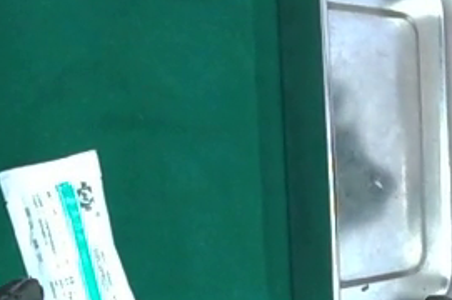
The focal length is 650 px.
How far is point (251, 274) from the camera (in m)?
0.364
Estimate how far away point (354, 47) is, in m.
0.403
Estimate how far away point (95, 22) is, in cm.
30.9
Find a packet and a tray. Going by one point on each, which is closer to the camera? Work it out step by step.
Packet: pixel (74, 255), depth ~ 30.5 cm
Tray: pixel (417, 202), depth ~ 44.0 cm
Comparison: 30.5 < 44.0
Closer to the camera: packet
